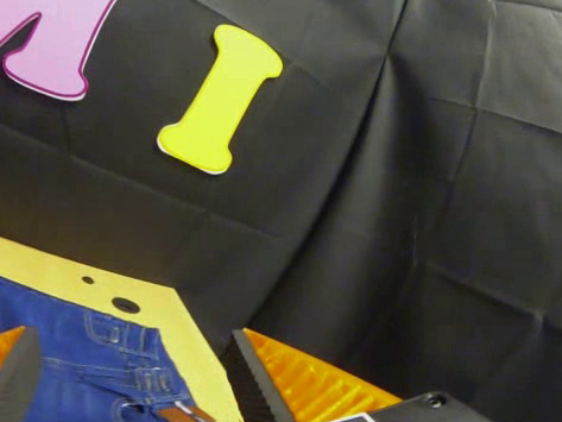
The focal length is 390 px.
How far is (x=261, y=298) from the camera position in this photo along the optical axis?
0.982m

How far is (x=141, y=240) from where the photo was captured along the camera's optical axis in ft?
2.328

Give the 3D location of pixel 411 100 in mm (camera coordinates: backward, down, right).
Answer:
(-903, -294, 354)

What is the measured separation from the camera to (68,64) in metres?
0.473

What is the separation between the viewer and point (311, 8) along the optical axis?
0.710m

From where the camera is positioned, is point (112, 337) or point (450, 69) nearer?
point (112, 337)

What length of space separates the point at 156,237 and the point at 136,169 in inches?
6.77

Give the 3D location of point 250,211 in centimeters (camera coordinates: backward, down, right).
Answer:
(-81.7, 0.0, -6.6)

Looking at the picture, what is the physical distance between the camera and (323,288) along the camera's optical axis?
91.0 centimetres

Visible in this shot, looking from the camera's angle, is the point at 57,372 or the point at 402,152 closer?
the point at 57,372

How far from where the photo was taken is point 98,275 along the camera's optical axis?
665mm

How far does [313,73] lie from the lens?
76.9 centimetres

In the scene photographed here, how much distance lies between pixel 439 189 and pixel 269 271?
1.540 feet

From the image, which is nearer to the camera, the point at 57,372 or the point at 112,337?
the point at 57,372

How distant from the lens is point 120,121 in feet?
1.879

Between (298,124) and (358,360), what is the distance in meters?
0.635

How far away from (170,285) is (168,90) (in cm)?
47.4
